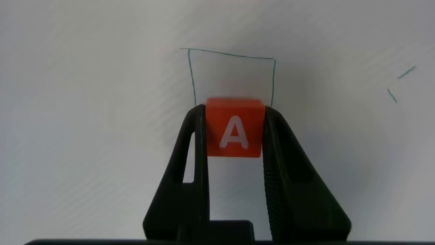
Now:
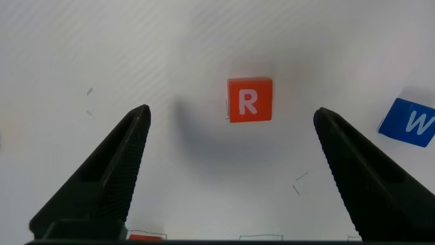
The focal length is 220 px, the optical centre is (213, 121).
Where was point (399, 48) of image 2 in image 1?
out of view
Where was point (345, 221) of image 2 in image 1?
out of view
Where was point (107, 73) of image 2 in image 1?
out of view
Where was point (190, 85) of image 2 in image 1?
out of view
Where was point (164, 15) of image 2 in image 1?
out of view
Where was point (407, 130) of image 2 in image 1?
out of view
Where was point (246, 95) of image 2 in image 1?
moved
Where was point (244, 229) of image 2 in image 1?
out of view
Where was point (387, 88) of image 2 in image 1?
out of view
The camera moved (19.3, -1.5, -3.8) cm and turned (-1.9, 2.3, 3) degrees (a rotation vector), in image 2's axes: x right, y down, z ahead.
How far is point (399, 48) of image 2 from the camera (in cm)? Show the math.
Match in image 1: out of view, so can't triangulate
Estimated depth ~ 15.5 cm
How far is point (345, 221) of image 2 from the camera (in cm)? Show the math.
Match in image 1: out of view, so can't triangulate
Estimated depth ~ 20.6 cm
